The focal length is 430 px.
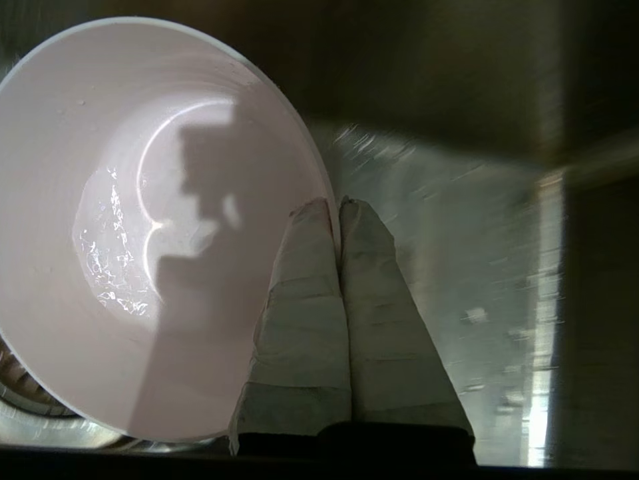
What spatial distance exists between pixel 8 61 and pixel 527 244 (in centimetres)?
28.3

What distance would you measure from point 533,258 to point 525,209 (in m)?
0.028

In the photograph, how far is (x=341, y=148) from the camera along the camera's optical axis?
0.229m

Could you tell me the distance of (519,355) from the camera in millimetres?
244

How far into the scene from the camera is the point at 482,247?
245mm

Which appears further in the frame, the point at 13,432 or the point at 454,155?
the point at 454,155

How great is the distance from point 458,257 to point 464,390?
0.071m

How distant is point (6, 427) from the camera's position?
0.176m

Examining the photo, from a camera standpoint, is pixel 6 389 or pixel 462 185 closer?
pixel 6 389

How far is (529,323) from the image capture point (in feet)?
0.808

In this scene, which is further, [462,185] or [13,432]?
[462,185]

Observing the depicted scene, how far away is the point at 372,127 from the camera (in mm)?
233

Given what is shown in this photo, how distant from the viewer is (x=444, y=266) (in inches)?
9.39

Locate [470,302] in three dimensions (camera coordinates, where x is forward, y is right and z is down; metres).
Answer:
(0.240, 0.082, 0.034)

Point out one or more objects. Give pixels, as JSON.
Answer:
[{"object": "bowl", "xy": [116, 227]}]

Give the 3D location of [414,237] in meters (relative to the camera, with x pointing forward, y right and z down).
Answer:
(0.236, 0.051, -0.002)

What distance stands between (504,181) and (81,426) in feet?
0.824

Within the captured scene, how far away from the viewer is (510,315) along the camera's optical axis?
246 millimetres
